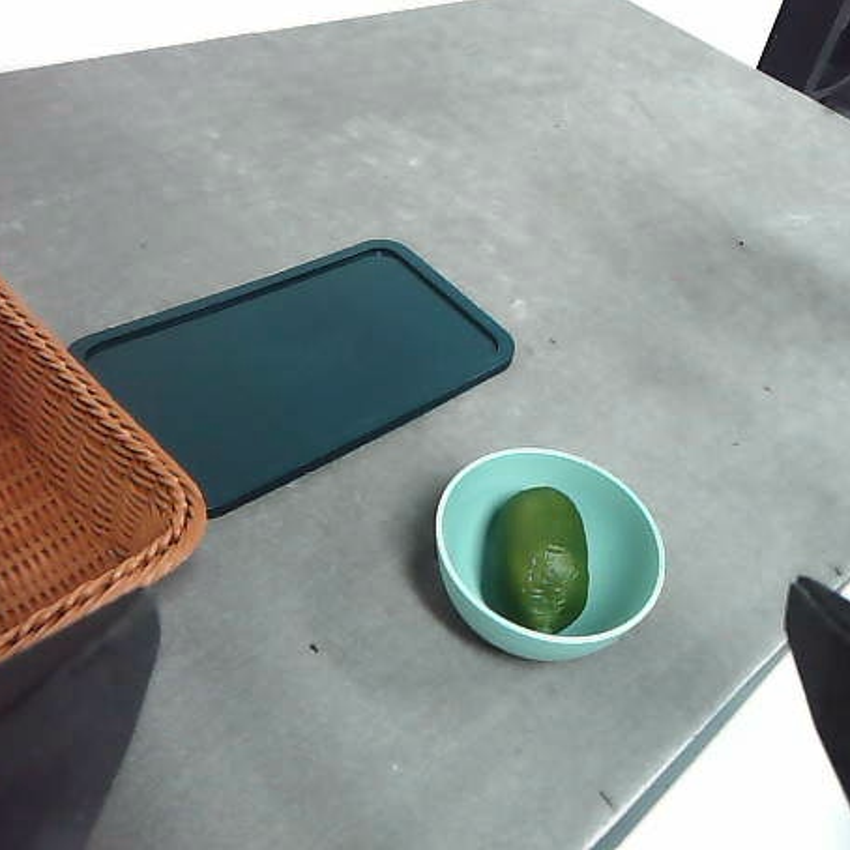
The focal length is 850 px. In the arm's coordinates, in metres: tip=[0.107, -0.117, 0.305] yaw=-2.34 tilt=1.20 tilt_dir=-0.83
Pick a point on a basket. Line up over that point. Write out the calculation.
Basket: pixel (23, 515)
Where the gripper would land: below the picture
Error right in the picture ~ -0.198 m
Error up in the picture ~ 0.222 m
Picture right, in the arm's axes = (cos(yaw), sin(yaw)) = (cos(-2.34), sin(-2.34)) = (-0.696, -0.718)
Picture up, in the arm's axes = (-sin(yaw), cos(yaw)) = (0.718, -0.696)
Move = error right * picture right + error up * picture up = -0.198 * (-0.696, -0.718) + 0.222 * (0.718, -0.696) = (0.297, -0.012) m
New position = tip + move = (0.107, -0.117) + (0.297, -0.012) = (0.404, -0.129) m
Length of the move = sqrt(0.297**2 + (-0.012)**2) = 0.297 m
Already lined up (within 0.02 m)? 0.297 >= 0.02, so no
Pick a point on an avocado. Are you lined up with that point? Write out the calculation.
Avocado: pixel (538, 558)
Where the gripper would land: below the picture
Error right in the picture ~ 0.070 m
Error up in the picture ~ 0.201 m
Picture right, in the arm's axes = (cos(yaw), sin(yaw)) = (cos(-2.34), sin(-2.34)) = (-0.696, -0.718)
Picture up, in the arm's axes = (-sin(yaw), cos(yaw)) = (0.718, -0.696)
Move = error right * picture right + error up * picture up = 0.070 * (-0.696, -0.718) + 0.201 * (0.718, -0.696) = (0.096, -0.190) m
New position = tip + move = (0.107, -0.117) + (0.096, -0.190) = (0.203, -0.307) m
Length of the move = sqrt(0.096**2 + (-0.190)**2) = 0.213 m
Lined up (within 0.02 m)? 0.213 >= 0.02, so no
